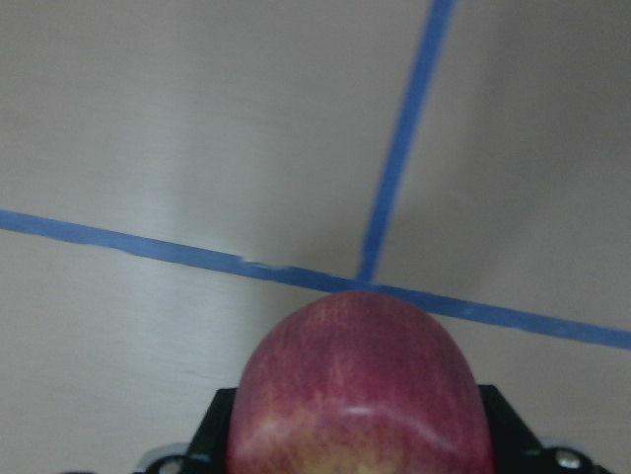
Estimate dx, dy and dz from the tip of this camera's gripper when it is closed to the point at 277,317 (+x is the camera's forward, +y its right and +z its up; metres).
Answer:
(0.077, -0.034, 0.017)

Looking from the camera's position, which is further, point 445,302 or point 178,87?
point 445,302

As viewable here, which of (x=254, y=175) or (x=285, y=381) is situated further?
(x=254, y=175)

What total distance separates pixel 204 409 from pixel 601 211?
0.228 m

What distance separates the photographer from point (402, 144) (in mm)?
214

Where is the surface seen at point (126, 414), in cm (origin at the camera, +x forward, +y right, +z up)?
(25.5, -10.7, -9.8)

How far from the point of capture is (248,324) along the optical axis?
9.42 inches

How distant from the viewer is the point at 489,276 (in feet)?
0.748

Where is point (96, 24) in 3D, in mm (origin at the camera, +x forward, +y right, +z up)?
(206, -100, 97)

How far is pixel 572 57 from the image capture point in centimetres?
20.2

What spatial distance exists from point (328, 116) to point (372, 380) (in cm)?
13.3

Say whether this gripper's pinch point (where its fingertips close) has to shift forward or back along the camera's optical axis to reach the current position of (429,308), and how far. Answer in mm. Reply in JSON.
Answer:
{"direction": "forward", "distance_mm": 73}

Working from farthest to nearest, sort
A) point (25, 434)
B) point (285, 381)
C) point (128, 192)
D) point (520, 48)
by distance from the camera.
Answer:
point (25, 434)
point (128, 192)
point (520, 48)
point (285, 381)

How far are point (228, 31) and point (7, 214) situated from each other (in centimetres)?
14.4

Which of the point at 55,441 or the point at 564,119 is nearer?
the point at 564,119

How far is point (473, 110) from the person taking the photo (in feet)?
0.686

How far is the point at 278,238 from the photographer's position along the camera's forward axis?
0.746 ft

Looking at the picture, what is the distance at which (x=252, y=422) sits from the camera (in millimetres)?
122

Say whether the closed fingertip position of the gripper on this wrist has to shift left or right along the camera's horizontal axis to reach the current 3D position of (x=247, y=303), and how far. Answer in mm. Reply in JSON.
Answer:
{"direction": "left", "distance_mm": 49}

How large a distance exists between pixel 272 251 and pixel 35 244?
12.1 centimetres

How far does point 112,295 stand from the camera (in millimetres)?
238

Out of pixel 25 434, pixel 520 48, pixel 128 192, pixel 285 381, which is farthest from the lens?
pixel 25 434

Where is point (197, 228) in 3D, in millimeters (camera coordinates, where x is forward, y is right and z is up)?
(228, -60, 5)

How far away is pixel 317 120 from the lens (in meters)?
0.213

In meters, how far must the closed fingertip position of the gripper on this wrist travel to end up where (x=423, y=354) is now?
0.045

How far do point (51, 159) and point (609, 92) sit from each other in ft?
0.862

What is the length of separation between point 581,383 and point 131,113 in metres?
0.265
